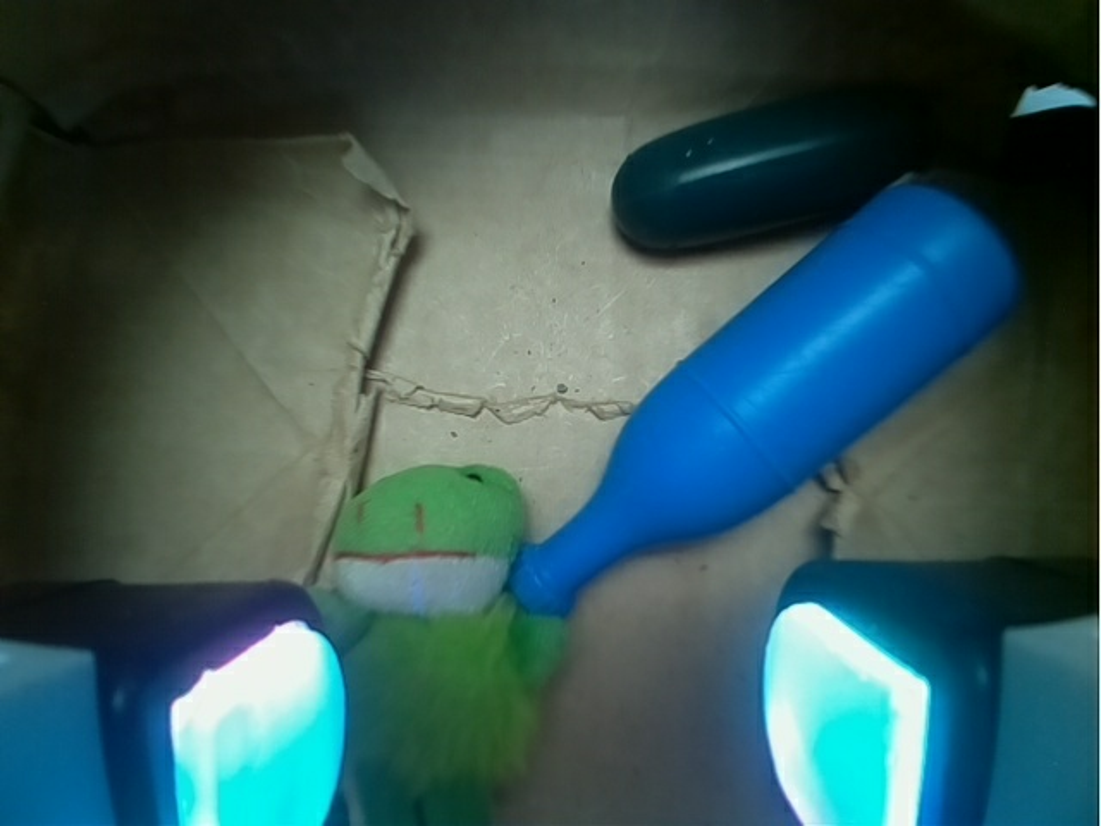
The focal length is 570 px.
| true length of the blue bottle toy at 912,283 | 108 mm. |
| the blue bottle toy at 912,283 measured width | 31 mm. |
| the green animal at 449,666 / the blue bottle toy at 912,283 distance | 103 mm. |
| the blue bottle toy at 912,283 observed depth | 93 mm. |
